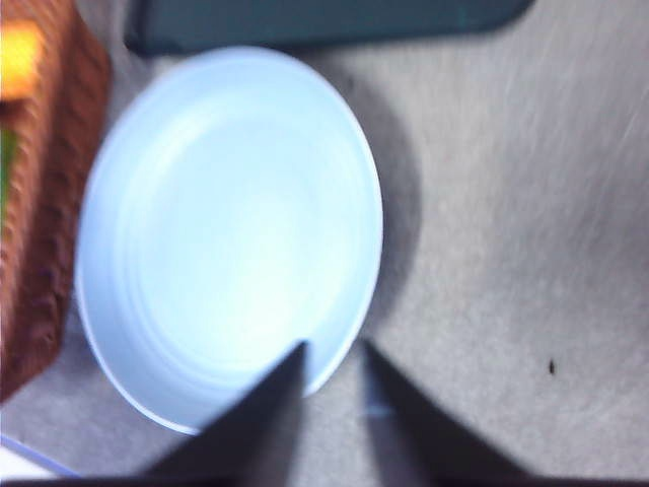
### How far into the scene is the surface at column 30, row 223, counting from the camera?
Roughly 0.264 m.

### How far into the scene is the surface at column 121, row 227, counting from the camera?
Roughly 0.289 m.

### How far is the surface at column 595, row 266 away from the surface at column 603, row 397?
Roughly 0.050 m.

